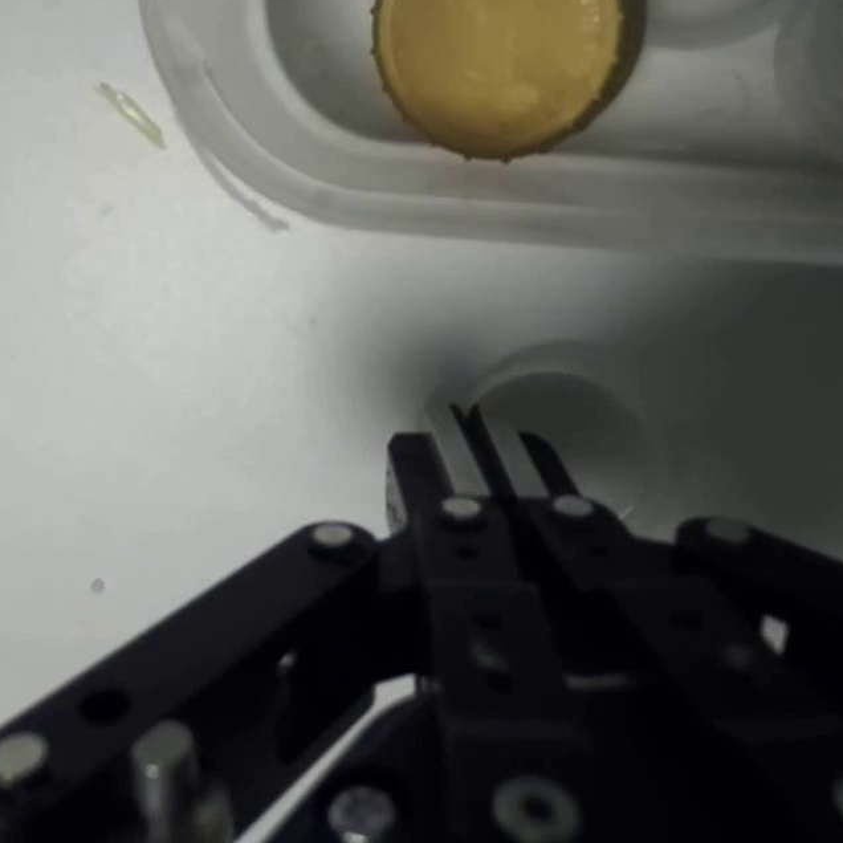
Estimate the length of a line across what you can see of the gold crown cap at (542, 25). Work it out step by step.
Actual span ≈ 3.9 cm
Opposite edges: (373, 25), (643, 25)
Apparent span = 643 - 373 = 270 px
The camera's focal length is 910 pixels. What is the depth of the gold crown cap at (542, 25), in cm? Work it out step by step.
Distance = focal length * actual span / apparent span = 910 * 3.9 / 270 = 13.1 cm
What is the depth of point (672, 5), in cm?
14.1
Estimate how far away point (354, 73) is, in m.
0.154
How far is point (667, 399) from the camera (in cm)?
16.3
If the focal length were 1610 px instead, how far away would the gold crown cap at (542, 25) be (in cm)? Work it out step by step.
Distance = focal length * actual span / apparent span = 1610 * 3.9 / 270 = 23.3 cm
